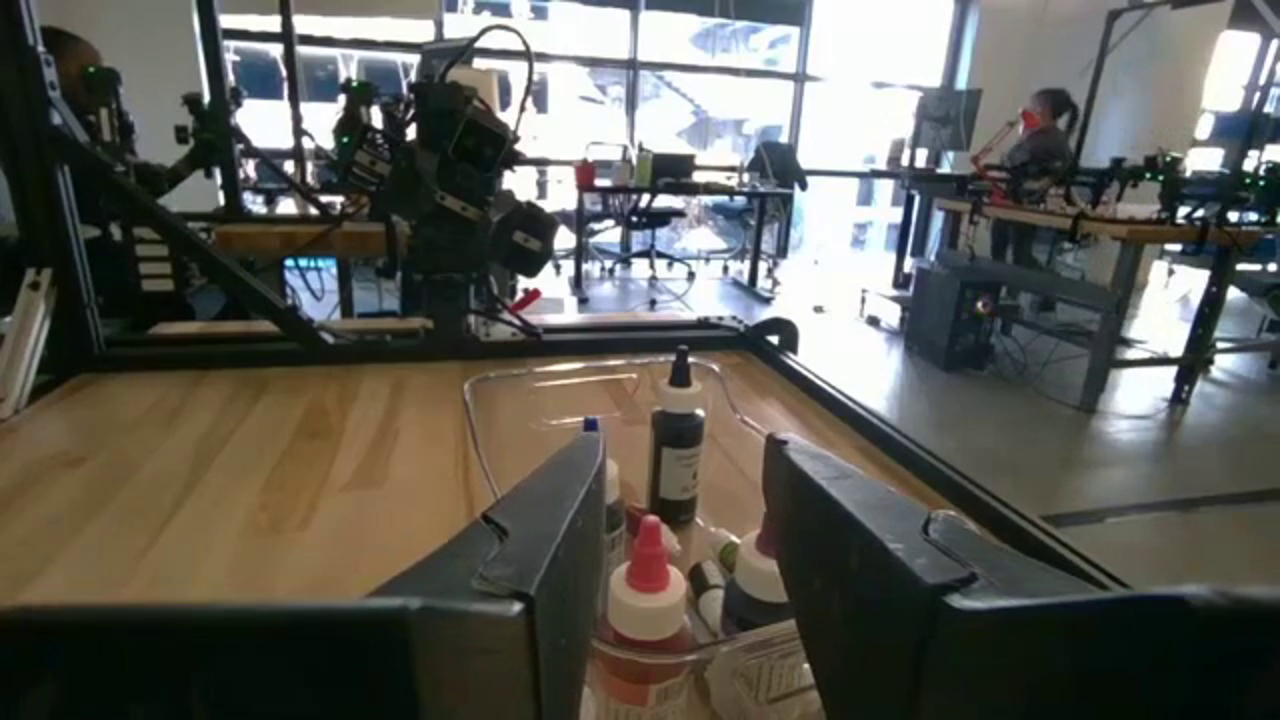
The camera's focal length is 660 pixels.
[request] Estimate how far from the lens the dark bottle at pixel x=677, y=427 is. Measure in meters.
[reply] About 0.413m.
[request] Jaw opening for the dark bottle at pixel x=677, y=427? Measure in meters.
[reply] About 0.032m.
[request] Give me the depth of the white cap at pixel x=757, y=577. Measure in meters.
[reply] About 0.244m.
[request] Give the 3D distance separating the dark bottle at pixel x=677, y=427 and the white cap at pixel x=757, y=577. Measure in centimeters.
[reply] About 17.5cm.
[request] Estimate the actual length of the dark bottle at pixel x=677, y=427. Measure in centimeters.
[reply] About 11.9cm.
